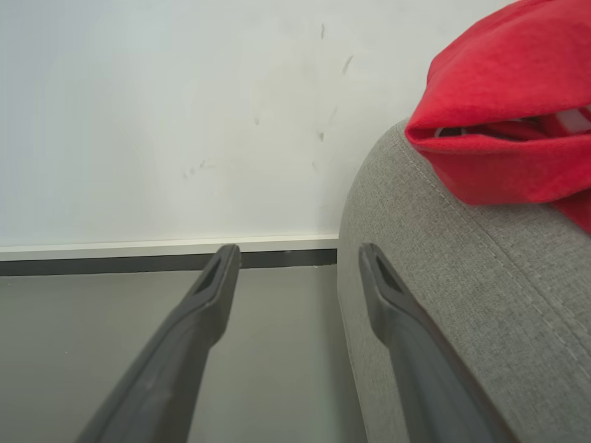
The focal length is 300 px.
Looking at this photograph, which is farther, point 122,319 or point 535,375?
point 122,319

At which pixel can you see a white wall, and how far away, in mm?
(100, 123), 406 mm

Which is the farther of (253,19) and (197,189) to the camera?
(197,189)

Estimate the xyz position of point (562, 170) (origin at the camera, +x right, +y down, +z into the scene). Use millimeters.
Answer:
(100, -20, 105)

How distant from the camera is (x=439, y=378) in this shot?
0.059m

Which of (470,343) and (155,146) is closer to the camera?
(470,343)

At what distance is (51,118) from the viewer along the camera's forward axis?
401 mm

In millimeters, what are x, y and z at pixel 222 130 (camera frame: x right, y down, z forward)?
(-97, -121, 413)

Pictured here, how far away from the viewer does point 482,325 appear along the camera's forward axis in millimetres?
116

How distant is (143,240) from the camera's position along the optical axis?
508 mm

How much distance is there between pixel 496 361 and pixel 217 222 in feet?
1.441

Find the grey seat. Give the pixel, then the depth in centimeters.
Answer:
(499, 308), 11.4 centimeters

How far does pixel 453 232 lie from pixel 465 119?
6.1 centimetres

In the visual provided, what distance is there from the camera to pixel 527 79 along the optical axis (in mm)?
109

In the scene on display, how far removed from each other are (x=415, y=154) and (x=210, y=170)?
31.0 centimetres

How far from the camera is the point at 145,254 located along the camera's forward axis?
0.503 metres

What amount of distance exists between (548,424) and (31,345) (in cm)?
58.8

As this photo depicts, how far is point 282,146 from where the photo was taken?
424mm

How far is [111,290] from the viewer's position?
0.505m
